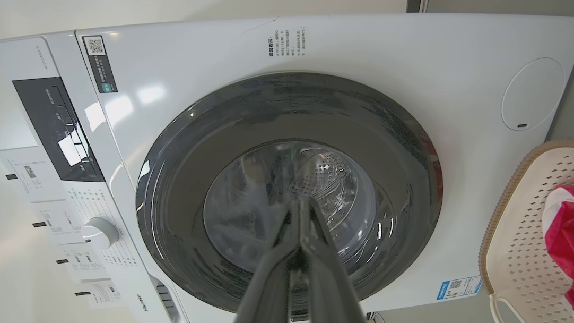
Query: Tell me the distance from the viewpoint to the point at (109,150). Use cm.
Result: 37.6 centimetres or so.
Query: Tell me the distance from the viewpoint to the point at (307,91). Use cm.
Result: 30.1 centimetres or so.
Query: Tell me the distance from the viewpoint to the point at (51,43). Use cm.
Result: 30.8 centimetres or so.
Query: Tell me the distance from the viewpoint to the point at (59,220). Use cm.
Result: 44.6 centimetres or so.
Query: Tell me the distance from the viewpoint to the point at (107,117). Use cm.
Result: 35.2 centimetres or so.
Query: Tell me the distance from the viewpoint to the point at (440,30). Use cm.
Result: 29.7 centimetres or so.
